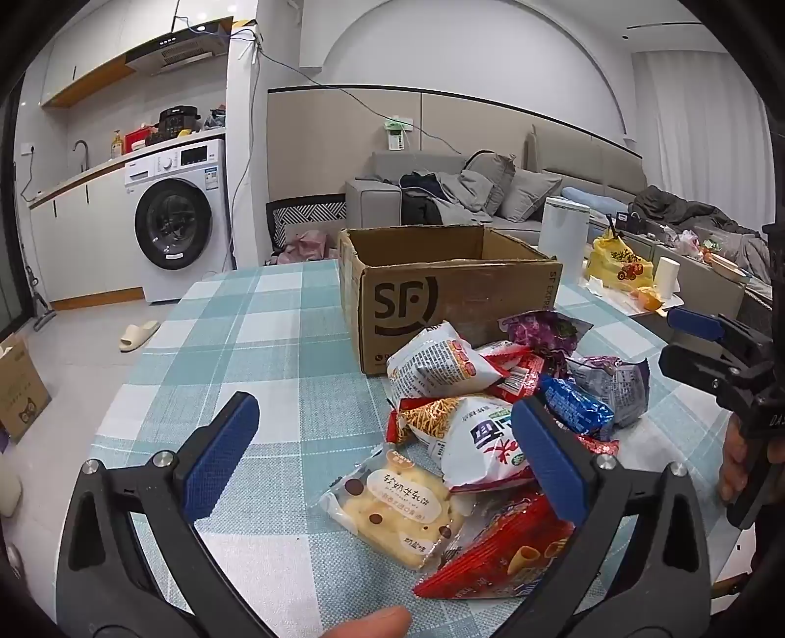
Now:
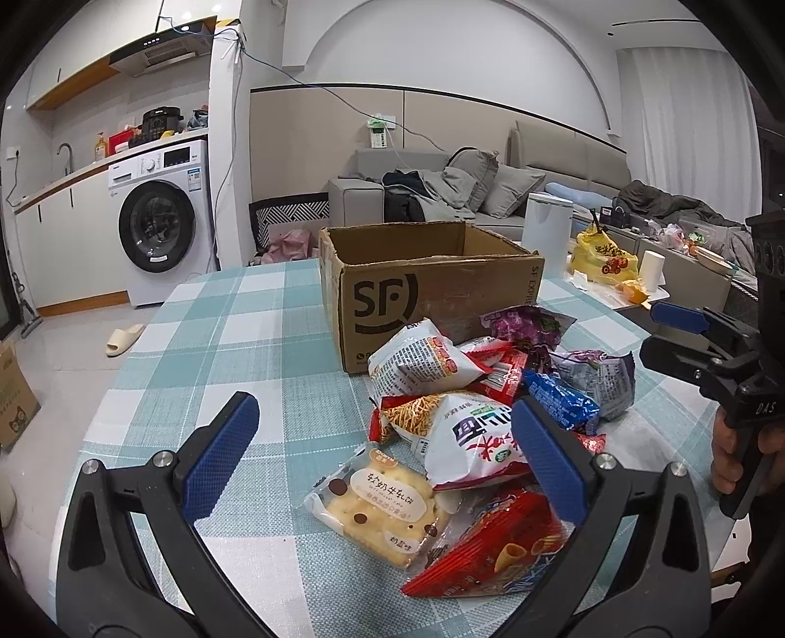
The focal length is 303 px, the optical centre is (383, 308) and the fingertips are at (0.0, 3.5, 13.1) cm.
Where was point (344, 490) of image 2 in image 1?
[360, 490]
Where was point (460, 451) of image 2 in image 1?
[478, 454]
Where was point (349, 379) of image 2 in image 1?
[367, 380]
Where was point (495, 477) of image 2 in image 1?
[511, 480]
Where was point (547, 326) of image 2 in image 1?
[564, 331]
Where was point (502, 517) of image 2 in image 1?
[518, 520]
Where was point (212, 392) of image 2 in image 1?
[227, 390]
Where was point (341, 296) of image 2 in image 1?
[361, 297]
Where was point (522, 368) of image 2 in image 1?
[538, 373]
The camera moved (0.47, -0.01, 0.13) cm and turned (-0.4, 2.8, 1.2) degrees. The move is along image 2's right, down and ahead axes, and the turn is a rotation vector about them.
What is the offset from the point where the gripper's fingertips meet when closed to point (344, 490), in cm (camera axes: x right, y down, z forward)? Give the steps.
In image 1: (360, 490)
Lens distortion: too large to triangulate
Estimated depth ≈ 17.9 cm
Right of the camera ≈ -2.7 cm
Down from the camera ≈ 12.5 cm
Offset = (right, down, depth) - fingertips = (-2.7, 12.5, 17.9) - (0.0, 3.5, 13.1) = (-2.7, 9.0, 4.8) cm
Between the fingers? no
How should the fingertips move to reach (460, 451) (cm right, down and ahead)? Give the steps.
In image 1: (478, 454)
Lens distortion: too large to triangulate
Estimated depth ≈ 16.5 cm
Right of the camera ≈ 4.7 cm
Down from the camera ≈ 8.7 cm
Offset = (right, down, depth) - fingertips = (4.7, 8.7, 16.5) - (0.0, 3.5, 13.1) = (4.7, 5.2, 3.4) cm
Between the fingers? no
